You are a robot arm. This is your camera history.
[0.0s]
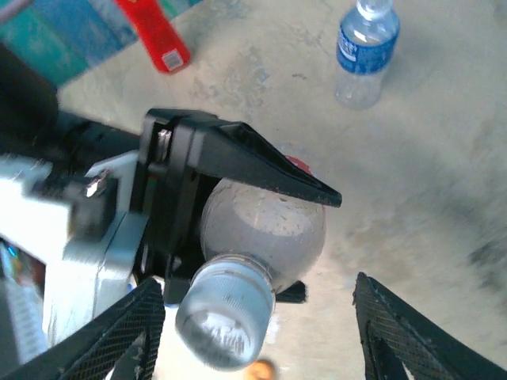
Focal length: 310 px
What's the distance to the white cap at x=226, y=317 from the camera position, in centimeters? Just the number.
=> 9.5
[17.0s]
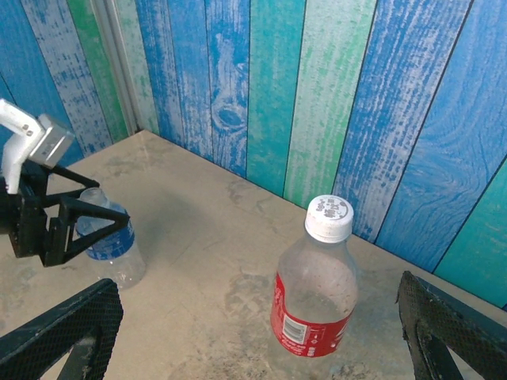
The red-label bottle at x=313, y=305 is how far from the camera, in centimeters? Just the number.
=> 23.3
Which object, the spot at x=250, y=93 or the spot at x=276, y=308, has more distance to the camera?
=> spot at x=250, y=93
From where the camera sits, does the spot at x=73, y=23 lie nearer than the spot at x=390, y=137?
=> No.
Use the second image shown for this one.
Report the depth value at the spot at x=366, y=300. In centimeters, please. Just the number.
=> 43.2
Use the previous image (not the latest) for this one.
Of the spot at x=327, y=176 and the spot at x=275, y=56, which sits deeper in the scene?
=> spot at x=275, y=56
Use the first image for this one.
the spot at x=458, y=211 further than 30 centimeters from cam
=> Yes.
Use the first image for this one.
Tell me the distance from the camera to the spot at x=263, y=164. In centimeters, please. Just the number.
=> 14.7
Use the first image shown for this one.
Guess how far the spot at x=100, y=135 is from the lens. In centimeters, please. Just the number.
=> 17.8
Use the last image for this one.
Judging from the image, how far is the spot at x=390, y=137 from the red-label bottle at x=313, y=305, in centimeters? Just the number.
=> 28.7
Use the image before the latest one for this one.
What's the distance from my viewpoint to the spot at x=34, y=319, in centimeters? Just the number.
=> 41.4
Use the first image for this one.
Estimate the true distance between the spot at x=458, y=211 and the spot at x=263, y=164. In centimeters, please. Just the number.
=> 31.7
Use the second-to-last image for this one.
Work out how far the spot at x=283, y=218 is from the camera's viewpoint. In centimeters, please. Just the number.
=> 15.4
